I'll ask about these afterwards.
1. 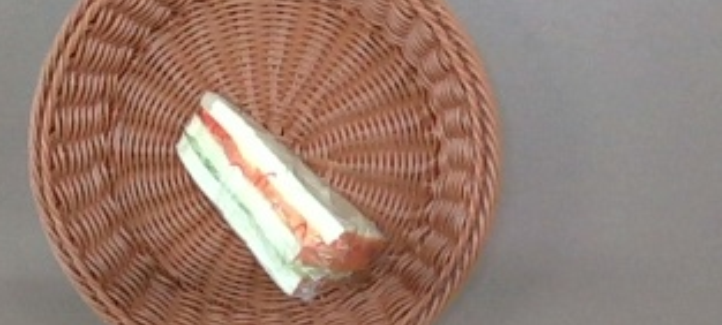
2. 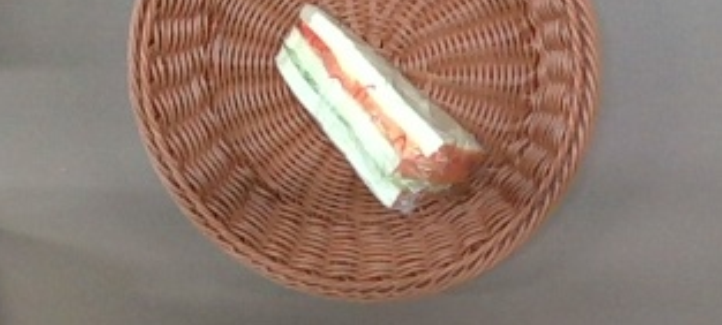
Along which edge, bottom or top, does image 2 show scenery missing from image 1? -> Bottom.
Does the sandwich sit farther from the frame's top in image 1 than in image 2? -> Yes.
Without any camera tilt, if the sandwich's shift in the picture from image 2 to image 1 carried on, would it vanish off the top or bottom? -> Bottom.
